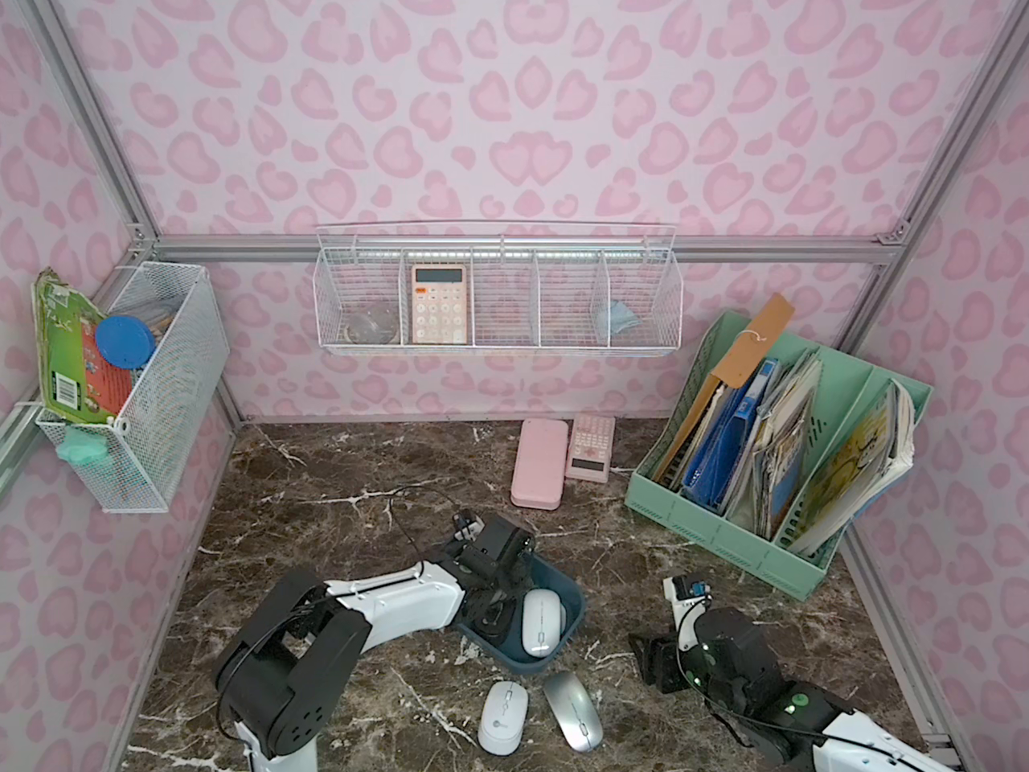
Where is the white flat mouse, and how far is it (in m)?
(502, 724), 0.824 m
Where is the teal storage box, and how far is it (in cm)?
(511, 650), 91.9 cm
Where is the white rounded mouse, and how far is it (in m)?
(544, 619), 0.927 m
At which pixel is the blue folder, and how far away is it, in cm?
(714, 463), 99.9 cm
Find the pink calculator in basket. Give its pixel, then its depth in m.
(439, 293), 0.960 m
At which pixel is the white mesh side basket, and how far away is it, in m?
(178, 303), 0.845 m
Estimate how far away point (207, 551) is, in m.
1.04
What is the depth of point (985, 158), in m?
0.83
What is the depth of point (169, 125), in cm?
84.3
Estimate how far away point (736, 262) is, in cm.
101.2
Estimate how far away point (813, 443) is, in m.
1.06
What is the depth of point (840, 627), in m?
0.94
